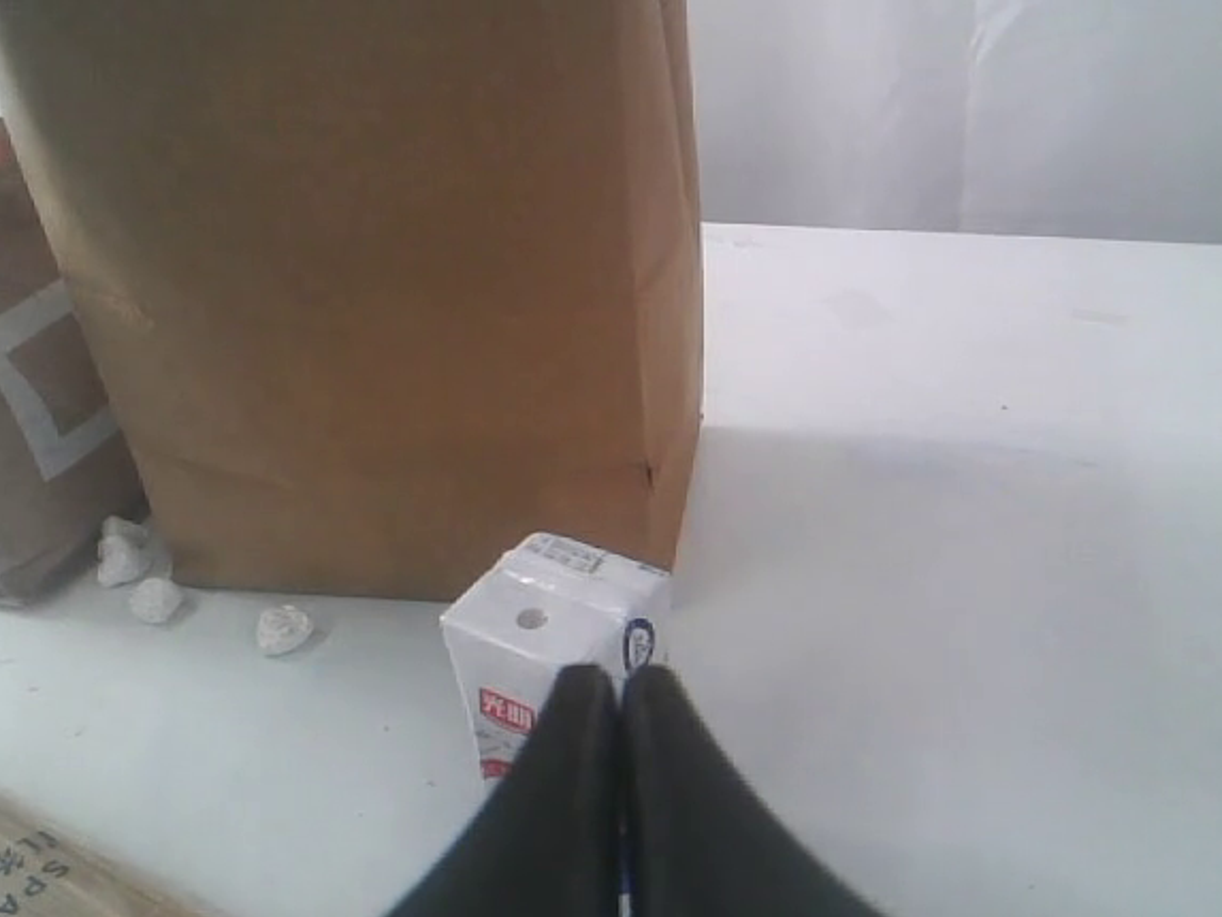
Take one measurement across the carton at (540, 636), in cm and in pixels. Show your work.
Actual span ≈ 6.0 cm
Edge pixels: (461, 697), (638, 563)
Span in the image = sqrt((638 - 461)^2 + (697 - 563)^2) = 222 px
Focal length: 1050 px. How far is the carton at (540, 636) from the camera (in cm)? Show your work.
Depth = focal length * actual span / span in the image = 1050 * 6.0 / 222 = 28.4 cm
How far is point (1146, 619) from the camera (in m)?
0.38
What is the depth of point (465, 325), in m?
0.34
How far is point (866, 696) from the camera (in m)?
0.36
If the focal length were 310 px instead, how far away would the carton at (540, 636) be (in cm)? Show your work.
Depth = focal length * actual span / span in the image = 310 * 6.0 / 222 = 8.4 cm
